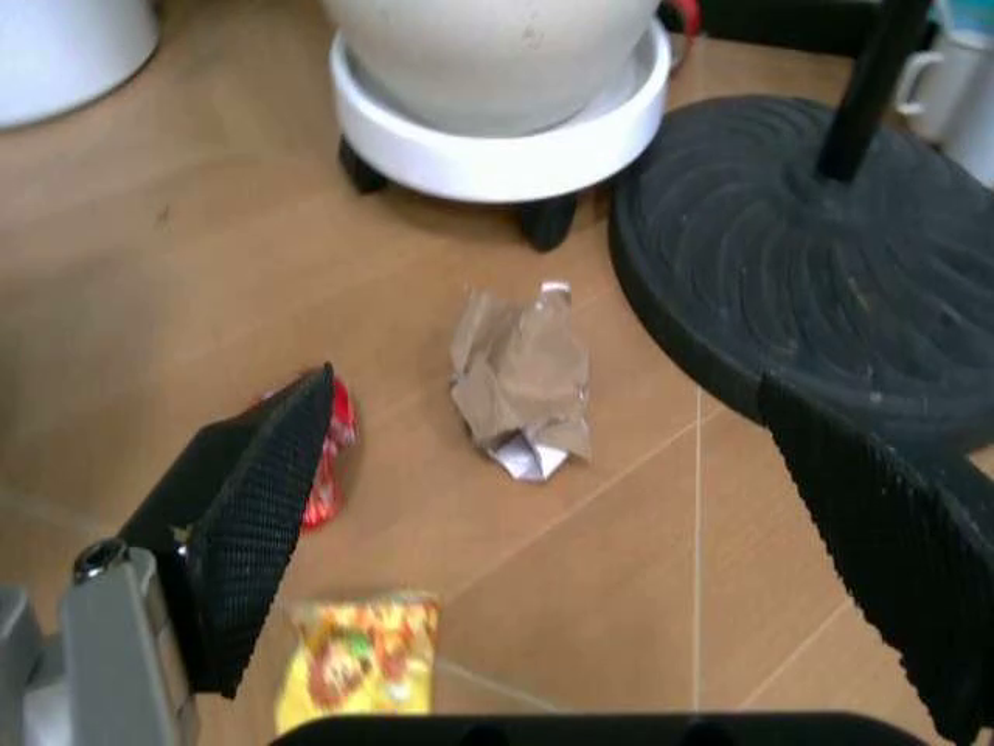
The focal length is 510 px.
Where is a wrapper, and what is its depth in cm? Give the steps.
Position in the image: (357, 661)
Opposite edges: (286, 668), (436, 654)
Size in pixels = √((436 − 286)² + (668 − 654)²) = 151 px
Actual size ≈ 9.3 cm
Distance = focal length × actual size / size in pixels = 510 × 9.3 / 151 = 31.4 cm
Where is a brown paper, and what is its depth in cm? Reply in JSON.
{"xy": [524, 381], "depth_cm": 39.0}
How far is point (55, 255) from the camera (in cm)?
57.0
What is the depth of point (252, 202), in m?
0.614
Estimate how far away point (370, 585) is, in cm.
36.8
